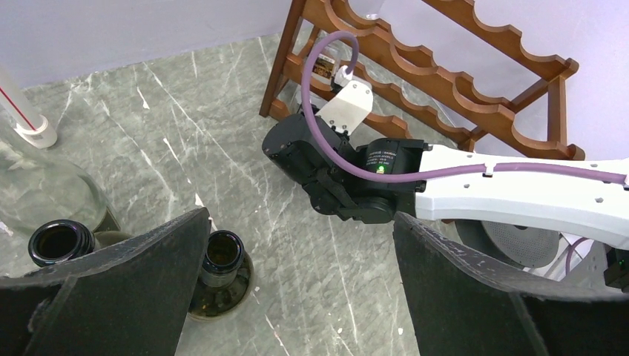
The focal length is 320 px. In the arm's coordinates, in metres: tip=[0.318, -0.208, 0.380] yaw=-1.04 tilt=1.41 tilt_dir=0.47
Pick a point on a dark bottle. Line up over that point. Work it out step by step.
Dark bottle: at (223, 248)
Going straight down, the gripper lands at: (246, 287)
Gap right in the image: about -0.029 m
Gap up in the image: about 0.006 m
Image right, in the arm's axes = (cos(yaw), sin(yaw)) = (cos(-1.04), sin(-1.04)) = (0.506, -0.862)
Image up, in the arm's axes = (-sin(yaw), cos(yaw)) = (0.862, 0.506)
Move = gap right * image right + gap up * image up = -0.029 * (0.506, -0.862) + 0.006 * (0.862, 0.506) = (-0.010, 0.028) m
Goal = tip + move = (0.318, -0.208) + (-0.010, 0.028) = (0.308, -0.180) m
Length of the move = sqrt((-0.010)^2 + 0.028^2) = 0.030 m
Already lined up (within 0.02 m)? 0.030 >= 0.02, so no
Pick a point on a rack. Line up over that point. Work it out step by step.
Rack: at (483, 113)
Going straight down, the gripper lands at: (246, 287)
Gap right in the image: about 0.273 m
Gap up in the image: about 0.224 m
Image right, in the arm's axes = (cos(yaw), sin(yaw)) = (cos(-1.04), sin(-1.04)) = (0.506, -0.862)
Image up, in the arm's axes = (-sin(yaw), cos(yaw)) = (0.862, 0.506)
Move = gap right * image right + gap up * image up = 0.273 * (0.506, -0.862) + 0.224 * (0.862, 0.506) = (0.331, -0.122) m
Goal = tip + move = (0.318, -0.208) + (0.331, -0.122) = (0.649, -0.330) m
Length of the move = sqrt(0.331^2 + (-0.122)^2) = 0.353 m
Already lined up (within 0.02 m)? 0.353 >= 0.02, so no
